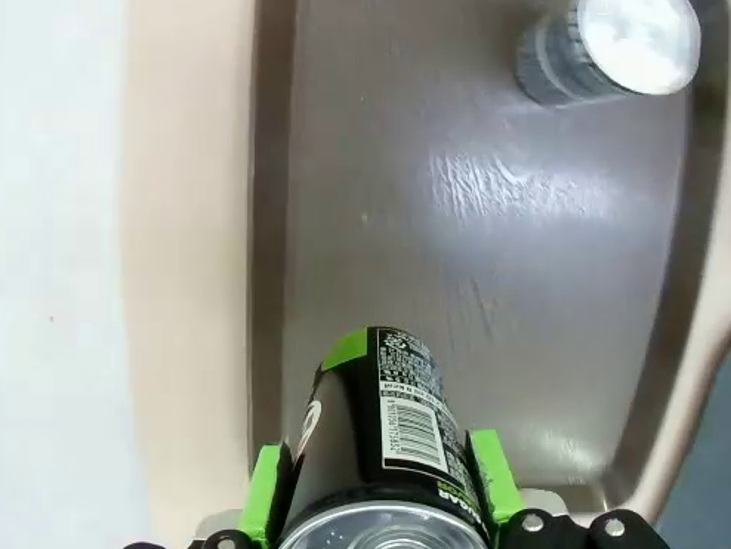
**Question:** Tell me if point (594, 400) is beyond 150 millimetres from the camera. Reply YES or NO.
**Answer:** YES.

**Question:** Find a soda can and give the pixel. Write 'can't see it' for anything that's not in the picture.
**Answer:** (382, 410)

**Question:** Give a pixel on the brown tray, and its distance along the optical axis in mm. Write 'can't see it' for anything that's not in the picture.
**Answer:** (456, 240), 318 millimetres

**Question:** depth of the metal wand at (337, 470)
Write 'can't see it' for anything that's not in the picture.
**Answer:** can't see it

